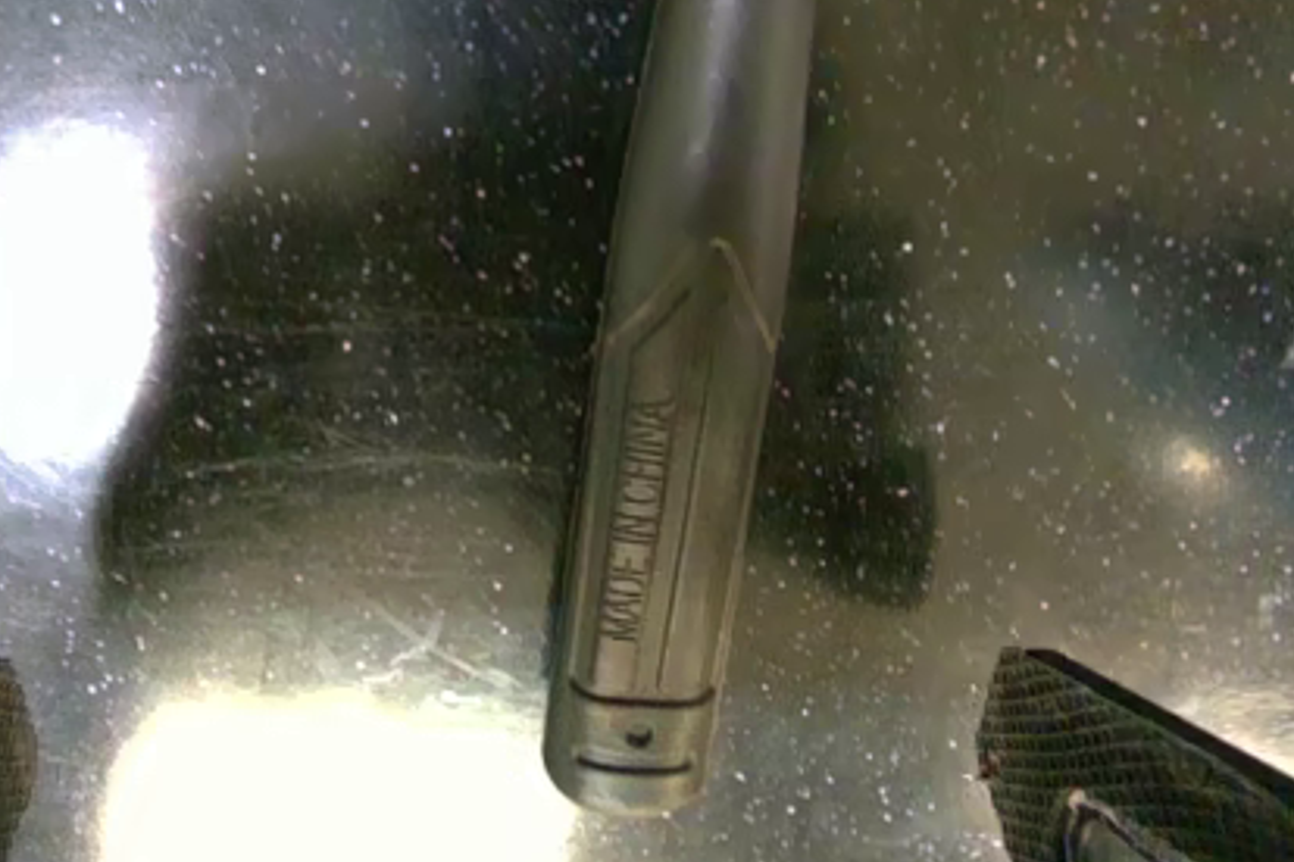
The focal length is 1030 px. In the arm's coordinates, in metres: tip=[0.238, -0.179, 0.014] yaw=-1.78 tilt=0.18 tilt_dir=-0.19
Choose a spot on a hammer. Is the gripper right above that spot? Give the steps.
Hammer: at (686, 410)
Where the gripper would land: (512, 606)
Offset right in the image ~ 0.015 m
Offset up in the image ~ 0.027 m
Image right, in the arm's axes = (cos(yaw), sin(yaw)) = (cos(-1.78), sin(-1.78)) = (-0.208, -0.978)
Image up, in the arm's axes = (-sin(yaw), cos(yaw)) = (0.978, -0.208)
Move = offset right * image right + offset up * image up = 0.015 * (-0.208, -0.978) + 0.027 * (0.978, -0.208) = (0.023, -0.020) m
New position = tip + move = (0.238, -0.179) + (0.023, -0.020) = (0.261, -0.199) m
Length of the move = sqrt(0.023**2 + (-0.020)**2) = 0.030 m
Lined up (within 0.02 m)? 0.030 >= 0.02, so no
